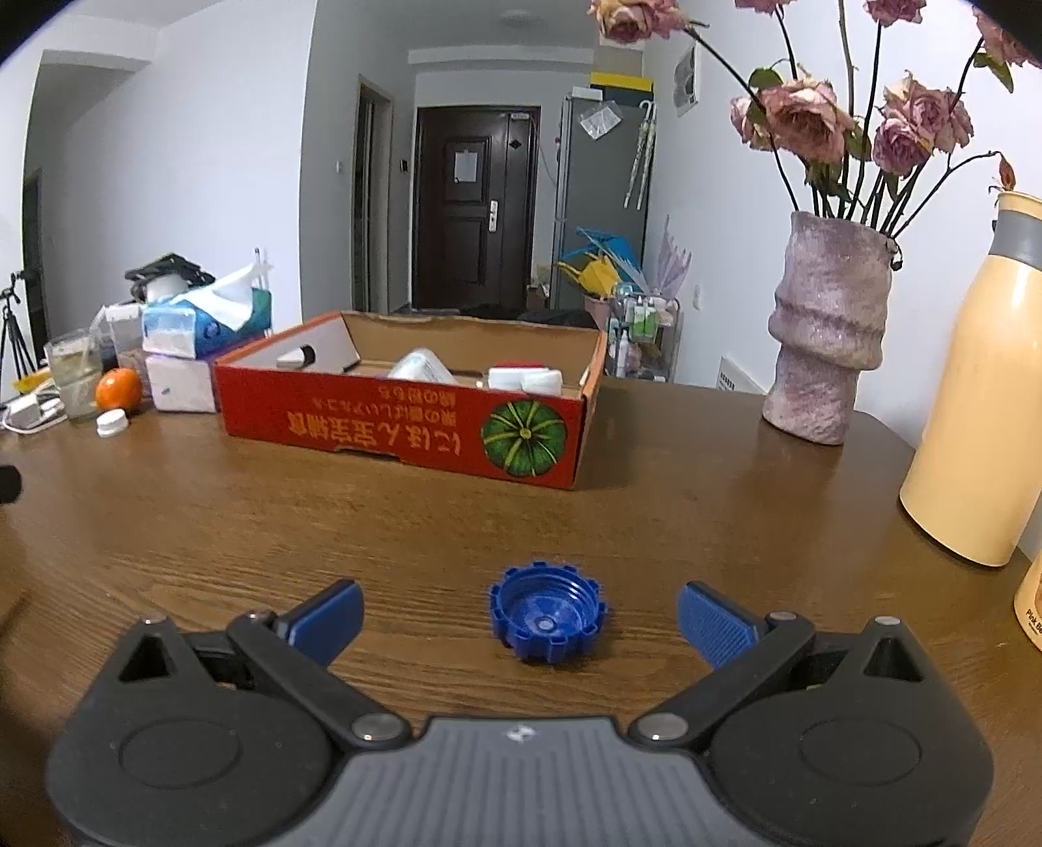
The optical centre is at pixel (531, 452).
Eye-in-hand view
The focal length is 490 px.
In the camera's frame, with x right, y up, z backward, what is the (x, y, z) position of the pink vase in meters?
(0.301, 0.138, -0.404)
